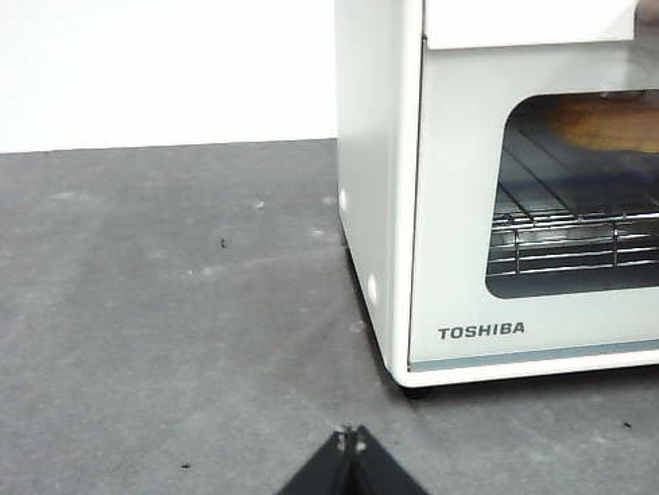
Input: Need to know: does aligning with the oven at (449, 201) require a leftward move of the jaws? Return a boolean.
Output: false
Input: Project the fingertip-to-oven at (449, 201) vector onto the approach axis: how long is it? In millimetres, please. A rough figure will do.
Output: 135 mm
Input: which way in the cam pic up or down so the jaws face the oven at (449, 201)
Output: up
